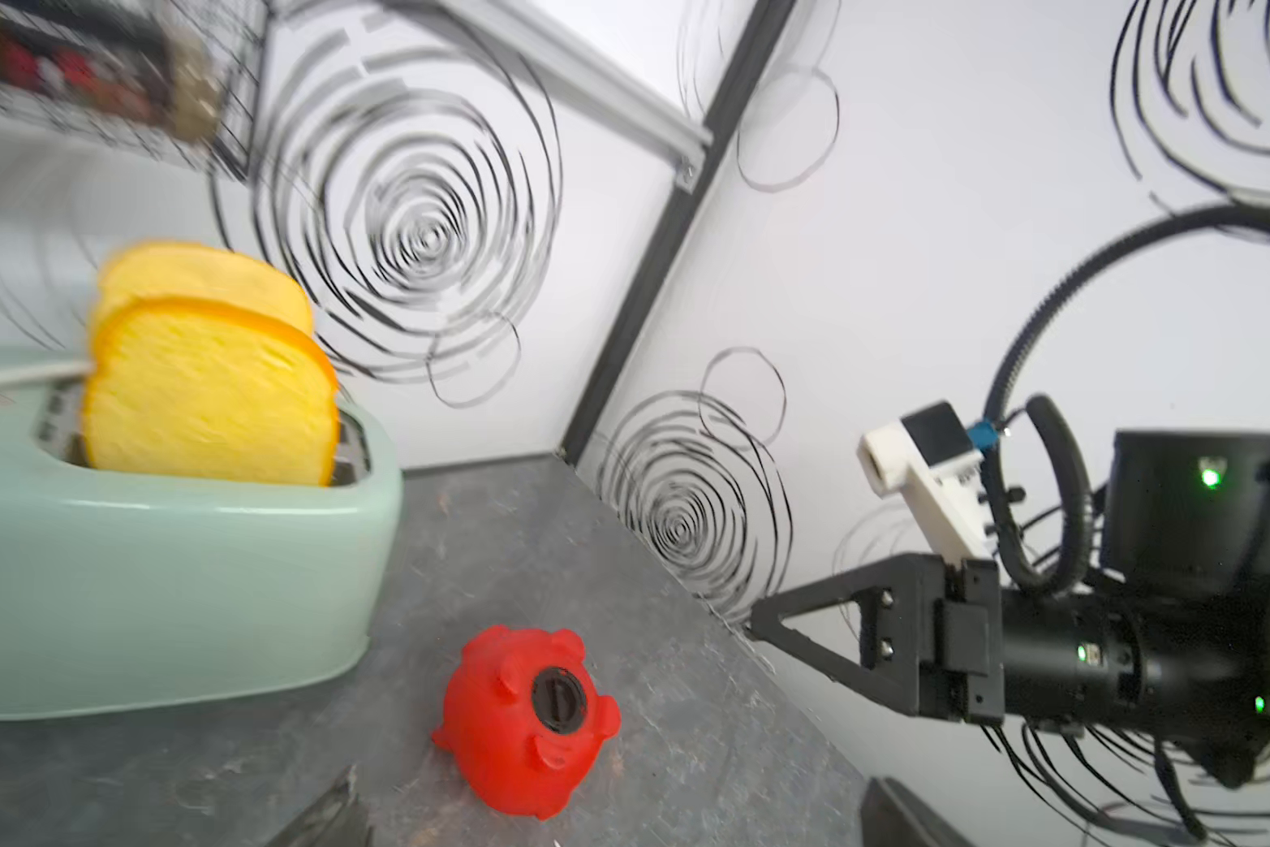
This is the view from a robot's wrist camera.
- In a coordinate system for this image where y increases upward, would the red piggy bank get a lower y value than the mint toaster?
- yes
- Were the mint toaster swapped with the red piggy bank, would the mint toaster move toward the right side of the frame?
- yes
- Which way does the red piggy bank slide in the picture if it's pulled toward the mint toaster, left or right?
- left
